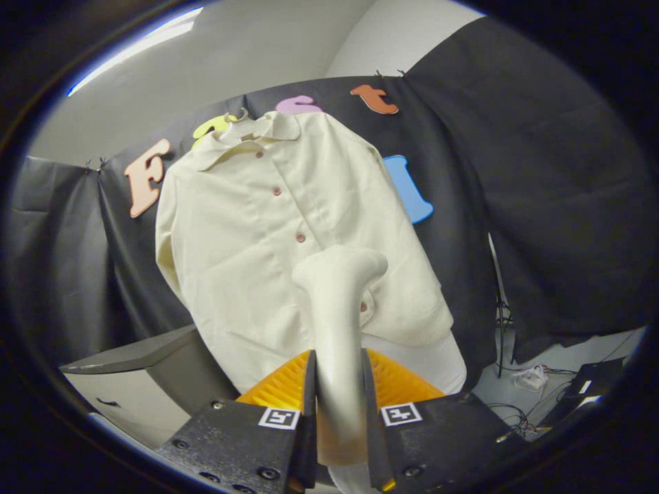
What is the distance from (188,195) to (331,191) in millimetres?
268

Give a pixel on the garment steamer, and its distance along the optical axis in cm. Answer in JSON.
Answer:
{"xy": [340, 323], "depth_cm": 14.1}

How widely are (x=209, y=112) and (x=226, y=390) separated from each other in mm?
1166

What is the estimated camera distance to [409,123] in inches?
33.07

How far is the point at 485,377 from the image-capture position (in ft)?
3.06

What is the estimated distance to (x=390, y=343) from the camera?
1.034 ft

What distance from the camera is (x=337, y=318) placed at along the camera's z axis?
144mm

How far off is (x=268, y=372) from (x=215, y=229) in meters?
0.28

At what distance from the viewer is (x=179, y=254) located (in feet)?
1.07

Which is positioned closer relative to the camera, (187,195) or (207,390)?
(207,390)

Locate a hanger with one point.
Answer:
[237,123]

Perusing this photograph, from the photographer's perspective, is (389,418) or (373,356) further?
(373,356)

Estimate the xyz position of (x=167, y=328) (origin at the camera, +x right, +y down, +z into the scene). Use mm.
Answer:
(-613, 338, 630)

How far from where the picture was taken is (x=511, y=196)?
0.66 m

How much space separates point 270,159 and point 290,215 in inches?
5.33

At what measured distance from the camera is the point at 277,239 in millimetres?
351

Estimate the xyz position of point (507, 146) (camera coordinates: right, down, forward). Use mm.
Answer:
(678, -462, 578)

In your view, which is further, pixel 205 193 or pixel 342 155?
pixel 342 155

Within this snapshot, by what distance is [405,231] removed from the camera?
0.37 meters
